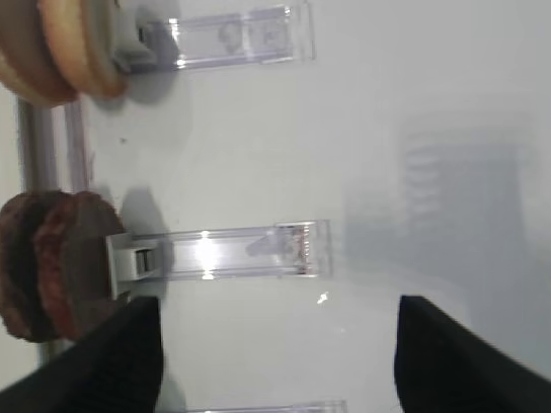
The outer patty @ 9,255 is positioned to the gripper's left.
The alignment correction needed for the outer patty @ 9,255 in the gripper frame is 14.2cm left and 4.4cm down.
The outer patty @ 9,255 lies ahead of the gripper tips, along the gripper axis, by 13.8cm.
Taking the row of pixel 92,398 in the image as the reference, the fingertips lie above it.
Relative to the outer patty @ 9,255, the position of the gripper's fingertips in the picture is lower.
